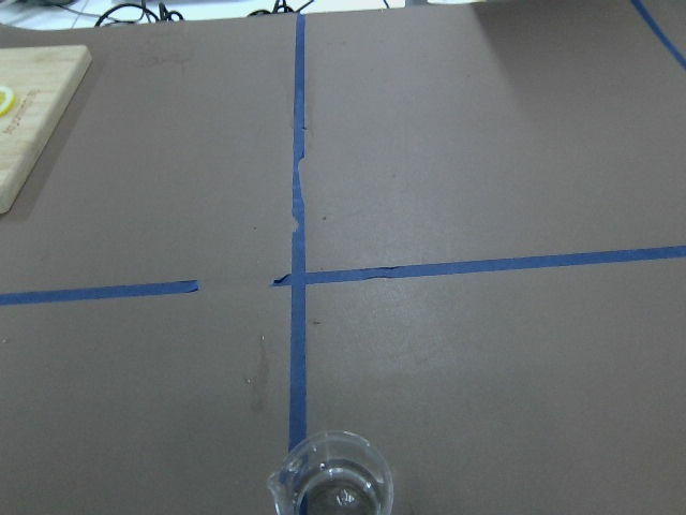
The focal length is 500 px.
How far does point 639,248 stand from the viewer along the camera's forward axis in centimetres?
36.3

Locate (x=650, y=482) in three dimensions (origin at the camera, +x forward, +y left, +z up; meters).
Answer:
(0.263, -0.163, -0.121)

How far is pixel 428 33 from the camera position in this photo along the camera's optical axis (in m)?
0.566

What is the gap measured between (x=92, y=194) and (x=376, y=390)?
0.289 m

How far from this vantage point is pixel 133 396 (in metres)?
0.301

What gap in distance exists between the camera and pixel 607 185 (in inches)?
15.93

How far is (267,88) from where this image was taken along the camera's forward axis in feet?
1.660

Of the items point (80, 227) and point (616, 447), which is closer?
point (616, 447)

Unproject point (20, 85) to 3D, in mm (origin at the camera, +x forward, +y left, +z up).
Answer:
(492, 322, 170)

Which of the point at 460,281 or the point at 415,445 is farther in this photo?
the point at 460,281

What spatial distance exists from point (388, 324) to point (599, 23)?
0.477 metres

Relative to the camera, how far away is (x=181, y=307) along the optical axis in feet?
1.120

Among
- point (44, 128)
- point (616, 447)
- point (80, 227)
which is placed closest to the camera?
point (616, 447)

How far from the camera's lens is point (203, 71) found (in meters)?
0.530

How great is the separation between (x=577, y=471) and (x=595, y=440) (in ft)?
0.073

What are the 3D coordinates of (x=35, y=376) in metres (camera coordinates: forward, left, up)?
(0.312, 0.195, -0.076)

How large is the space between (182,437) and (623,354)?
272 millimetres

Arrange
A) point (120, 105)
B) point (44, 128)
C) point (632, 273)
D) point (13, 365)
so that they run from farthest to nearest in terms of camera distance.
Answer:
1. point (120, 105)
2. point (44, 128)
3. point (632, 273)
4. point (13, 365)

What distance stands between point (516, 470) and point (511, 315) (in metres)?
0.100

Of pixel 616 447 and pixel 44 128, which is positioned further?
pixel 44 128

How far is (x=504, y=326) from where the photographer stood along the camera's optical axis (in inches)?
12.78

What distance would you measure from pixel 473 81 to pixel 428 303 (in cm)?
27.7

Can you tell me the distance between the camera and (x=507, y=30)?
0.564m
